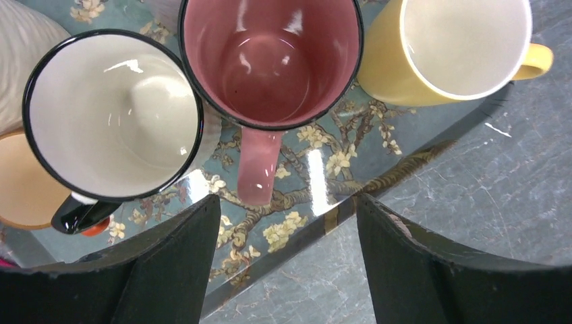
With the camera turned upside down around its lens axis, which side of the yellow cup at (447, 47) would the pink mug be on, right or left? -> right
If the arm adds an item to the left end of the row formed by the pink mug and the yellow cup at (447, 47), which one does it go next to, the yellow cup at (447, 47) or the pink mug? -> the pink mug
